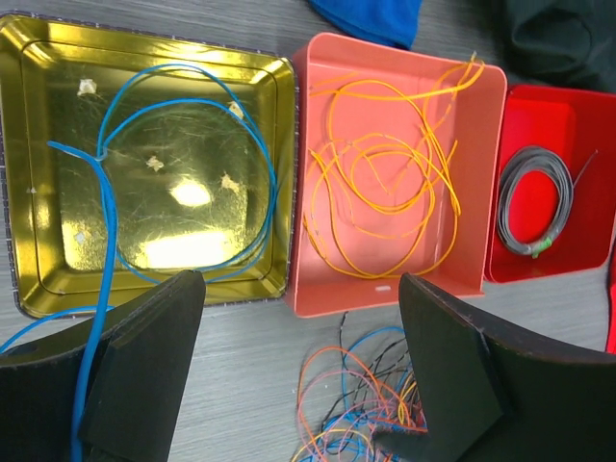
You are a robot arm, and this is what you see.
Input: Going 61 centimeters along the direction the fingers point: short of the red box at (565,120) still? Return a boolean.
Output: false
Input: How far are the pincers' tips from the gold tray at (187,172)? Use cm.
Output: 17.4 centimeters
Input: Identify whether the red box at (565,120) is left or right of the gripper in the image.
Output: right
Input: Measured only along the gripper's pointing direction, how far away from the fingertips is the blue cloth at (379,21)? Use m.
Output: 0.244 meters
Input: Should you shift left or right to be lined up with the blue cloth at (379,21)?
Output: right
